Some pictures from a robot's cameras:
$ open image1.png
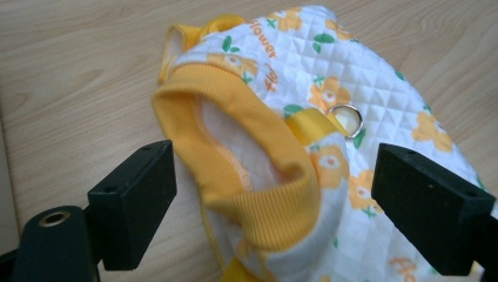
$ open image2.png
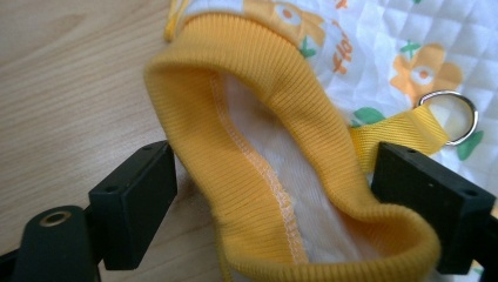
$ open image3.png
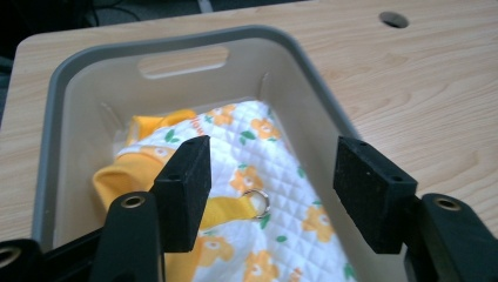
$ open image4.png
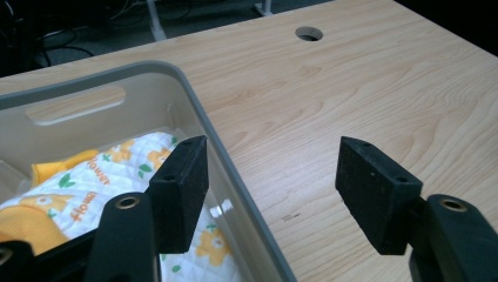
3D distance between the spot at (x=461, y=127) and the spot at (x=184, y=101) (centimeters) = 34.9
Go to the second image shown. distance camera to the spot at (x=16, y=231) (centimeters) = 9.8
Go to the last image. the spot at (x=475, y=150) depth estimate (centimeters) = 30.7
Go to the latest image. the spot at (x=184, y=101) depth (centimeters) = 24.1
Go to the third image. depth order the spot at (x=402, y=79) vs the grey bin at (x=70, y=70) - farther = spot at (x=402, y=79)
